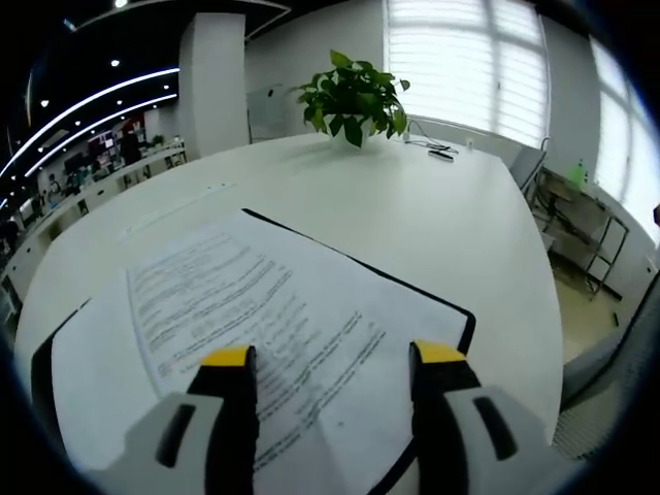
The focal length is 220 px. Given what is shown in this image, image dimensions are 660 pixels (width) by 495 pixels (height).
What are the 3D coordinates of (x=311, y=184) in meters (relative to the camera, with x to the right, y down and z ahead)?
(-0.038, -0.116, 0.389)

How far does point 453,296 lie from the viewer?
162 millimetres

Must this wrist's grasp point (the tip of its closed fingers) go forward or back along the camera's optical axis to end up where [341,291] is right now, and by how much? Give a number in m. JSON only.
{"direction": "forward", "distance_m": 0.043}

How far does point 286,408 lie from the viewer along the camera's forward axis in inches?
3.44

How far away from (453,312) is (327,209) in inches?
8.29

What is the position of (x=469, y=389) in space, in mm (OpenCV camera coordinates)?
(49, 51, 54)

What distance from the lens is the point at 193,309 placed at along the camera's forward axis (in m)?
0.139

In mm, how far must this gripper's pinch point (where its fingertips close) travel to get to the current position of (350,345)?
9

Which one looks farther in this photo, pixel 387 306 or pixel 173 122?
pixel 173 122

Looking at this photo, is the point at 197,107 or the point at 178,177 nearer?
the point at 178,177

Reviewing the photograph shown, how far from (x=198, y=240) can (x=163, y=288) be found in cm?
7.9

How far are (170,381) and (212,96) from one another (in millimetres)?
2889

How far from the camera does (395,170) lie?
48.4 cm

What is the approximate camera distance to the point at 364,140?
0.686 meters

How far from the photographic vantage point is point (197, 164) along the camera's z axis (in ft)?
2.240

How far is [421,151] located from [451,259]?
76.6 centimetres

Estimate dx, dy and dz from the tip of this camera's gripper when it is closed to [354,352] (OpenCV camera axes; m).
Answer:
(0.009, 0.003, 0.001)

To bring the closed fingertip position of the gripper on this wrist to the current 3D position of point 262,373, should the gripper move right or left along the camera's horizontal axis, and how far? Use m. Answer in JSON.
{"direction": "left", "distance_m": 0.043}

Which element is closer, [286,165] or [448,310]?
[448,310]

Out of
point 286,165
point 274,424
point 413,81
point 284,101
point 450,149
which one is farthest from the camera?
point 284,101

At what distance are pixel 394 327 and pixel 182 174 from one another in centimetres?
75.9

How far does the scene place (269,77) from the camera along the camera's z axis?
2.587 m

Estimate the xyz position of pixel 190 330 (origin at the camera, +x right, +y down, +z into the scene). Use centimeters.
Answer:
(-10.2, 6.0, 12.3)

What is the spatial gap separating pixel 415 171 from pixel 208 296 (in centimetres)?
50.2

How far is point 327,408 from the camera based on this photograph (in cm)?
8.8

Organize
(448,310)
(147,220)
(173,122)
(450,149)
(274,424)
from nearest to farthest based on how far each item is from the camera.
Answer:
(274,424), (448,310), (147,220), (450,149), (173,122)

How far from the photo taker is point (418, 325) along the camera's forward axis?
129 millimetres
